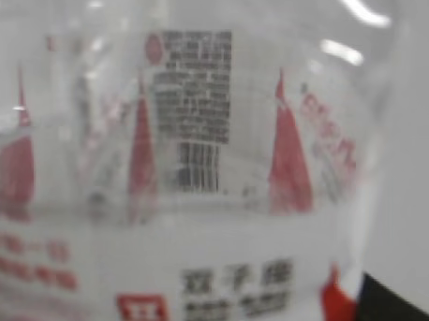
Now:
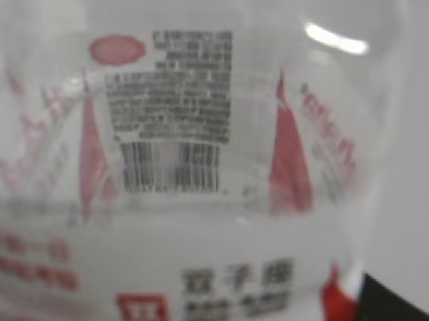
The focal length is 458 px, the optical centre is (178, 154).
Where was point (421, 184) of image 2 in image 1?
[388, 237]
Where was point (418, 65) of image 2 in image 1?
[424, 126]
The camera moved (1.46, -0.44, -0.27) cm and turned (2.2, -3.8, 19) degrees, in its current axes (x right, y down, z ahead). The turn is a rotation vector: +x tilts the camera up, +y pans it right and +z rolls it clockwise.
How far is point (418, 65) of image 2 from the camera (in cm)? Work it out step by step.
Match in image 1: (424, 126)
Lens distortion: small
With the camera's turn undone = (424, 126) rotated by (-2.2, 3.8, -19) degrees = (442, 56)
Disparity in x = 442 - 418 = 24 px
Pixels from centre = 442 - 178 = 264 px
Depth = (focal length * move right - pixels from centre * move ahead) / disparity = (458 * 1.46 - 264 * (-0.27)) / 24 = (668.68 - (-71.28)) / 24 = 739.96 / 24 = 30.8 cm
